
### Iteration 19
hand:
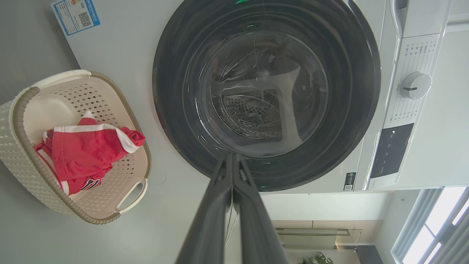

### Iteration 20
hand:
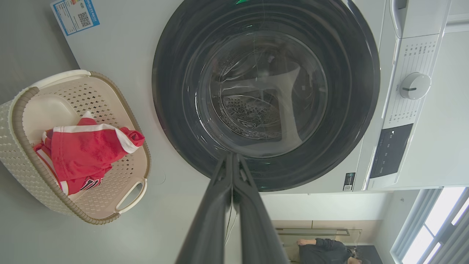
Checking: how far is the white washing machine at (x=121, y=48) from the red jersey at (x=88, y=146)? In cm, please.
It's about 21.8 centimetres.
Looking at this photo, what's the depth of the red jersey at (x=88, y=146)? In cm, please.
About 35.3 centimetres.
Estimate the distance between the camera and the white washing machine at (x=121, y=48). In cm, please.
It's about 37.3 centimetres away.
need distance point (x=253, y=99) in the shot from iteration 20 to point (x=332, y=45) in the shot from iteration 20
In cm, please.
~19.2 centimetres
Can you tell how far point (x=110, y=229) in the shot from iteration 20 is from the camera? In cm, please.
Close to 51.0 centimetres.
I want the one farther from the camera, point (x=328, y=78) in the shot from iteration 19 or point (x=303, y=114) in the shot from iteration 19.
It would be point (x=303, y=114) in the shot from iteration 19.
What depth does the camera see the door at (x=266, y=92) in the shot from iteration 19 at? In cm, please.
I'd estimate 42.8 centimetres.
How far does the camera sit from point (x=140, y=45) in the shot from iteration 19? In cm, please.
Its depth is about 36.7 centimetres.
